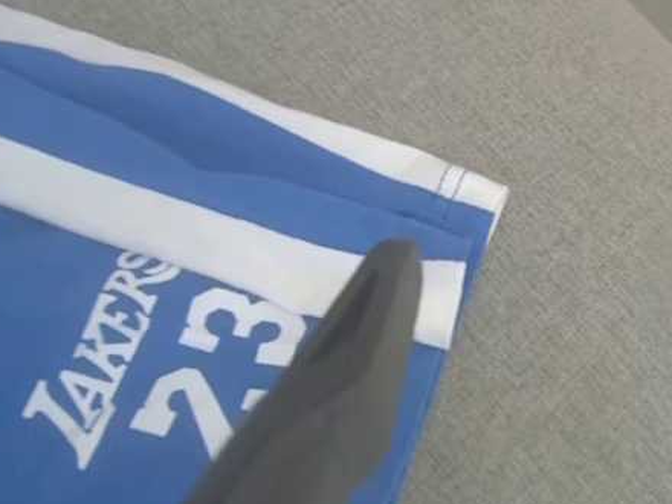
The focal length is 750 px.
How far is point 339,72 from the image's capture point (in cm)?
24.3

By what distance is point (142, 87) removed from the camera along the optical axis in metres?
0.223

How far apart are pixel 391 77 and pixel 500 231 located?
6.2 cm

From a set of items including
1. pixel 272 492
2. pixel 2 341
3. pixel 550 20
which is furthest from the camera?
pixel 550 20

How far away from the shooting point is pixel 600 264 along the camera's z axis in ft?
0.744

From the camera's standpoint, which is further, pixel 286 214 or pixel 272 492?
pixel 286 214

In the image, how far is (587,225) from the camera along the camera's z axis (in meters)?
0.232

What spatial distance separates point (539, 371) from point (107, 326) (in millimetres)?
113

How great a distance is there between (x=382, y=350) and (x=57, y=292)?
132 mm

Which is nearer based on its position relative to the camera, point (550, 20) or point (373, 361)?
point (373, 361)

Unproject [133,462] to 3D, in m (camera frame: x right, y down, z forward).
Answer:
(-0.044, 0.048, 0.193)

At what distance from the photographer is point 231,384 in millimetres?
201

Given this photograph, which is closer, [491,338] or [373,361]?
[373,361]

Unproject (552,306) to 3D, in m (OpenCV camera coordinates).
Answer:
(0.064, 0.017, 0.221)

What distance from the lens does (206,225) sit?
20.8 centimetres

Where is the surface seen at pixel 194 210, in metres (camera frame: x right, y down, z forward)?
(-0.035, -0.011, 0.208)

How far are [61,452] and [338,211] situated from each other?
8.4 centimetres

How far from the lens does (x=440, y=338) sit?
7.91 inches

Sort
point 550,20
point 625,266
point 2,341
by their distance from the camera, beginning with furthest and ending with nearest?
1. point 550,20
2. point 625,266
3. point 2,341

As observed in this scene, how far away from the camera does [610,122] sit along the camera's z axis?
24.7 cm

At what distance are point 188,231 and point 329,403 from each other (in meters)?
0.132

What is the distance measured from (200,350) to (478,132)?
106 mm

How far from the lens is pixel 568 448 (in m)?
0.207
